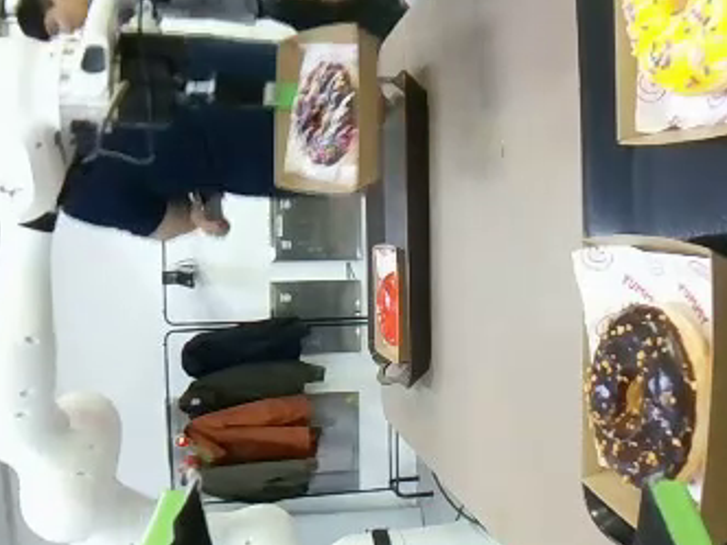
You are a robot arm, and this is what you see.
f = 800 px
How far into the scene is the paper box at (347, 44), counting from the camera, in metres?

about 0.69 metres

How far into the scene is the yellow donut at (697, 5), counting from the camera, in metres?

about 0.31 metres

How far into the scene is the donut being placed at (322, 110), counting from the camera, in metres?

about 0.71 metres

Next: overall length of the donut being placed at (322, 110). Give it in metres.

about 0.10 metres

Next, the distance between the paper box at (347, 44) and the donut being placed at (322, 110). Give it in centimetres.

about 6 centimetres

